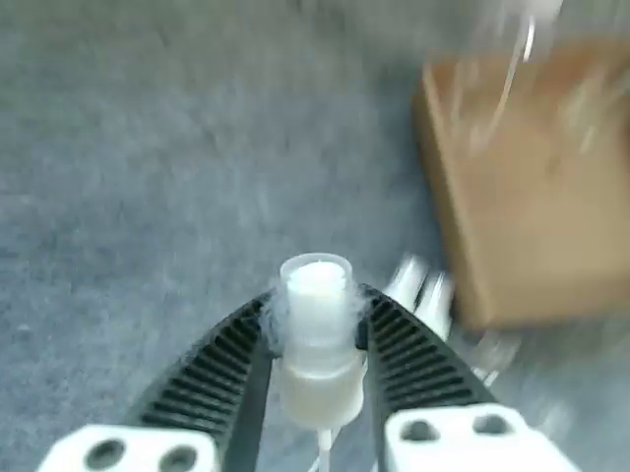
Weighing the surface at 169,324 against the surface at 512,35 for camera distance, the nearer is the surface at 169,324.
Weighing the surface at 400,331 against the loose spray tops @ 418,285 for camera distance, the nearer is the surface at 400,331.
The distance from the camera to the surface at 403,119 is 11.9 inches.
Between the surface at 380,244 and the loose spray tops @ 418,285, the distance is 1.4 inches.
In camera coordinates, the surface at 77,109 has a depth of 12.3 inches.
The camera sees the surface at 346,29 at a depth of 12.7 inches.
